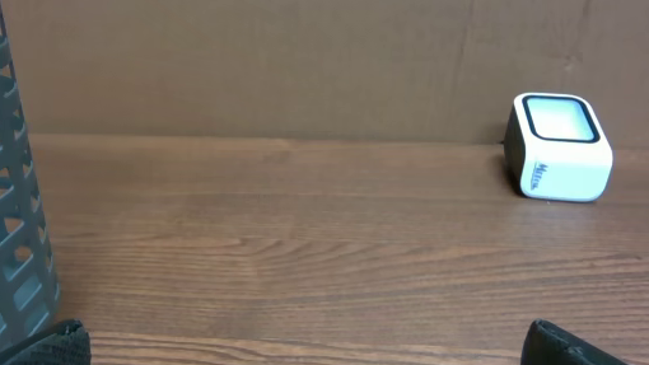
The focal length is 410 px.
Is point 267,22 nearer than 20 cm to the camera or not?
No.
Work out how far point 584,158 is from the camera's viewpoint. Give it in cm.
46.6 cm.
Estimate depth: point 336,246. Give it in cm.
40.1 cm.
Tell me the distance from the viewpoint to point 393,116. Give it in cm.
62.5 cm.
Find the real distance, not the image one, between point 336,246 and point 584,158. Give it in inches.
11.5 in.
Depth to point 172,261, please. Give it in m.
0.372 m.
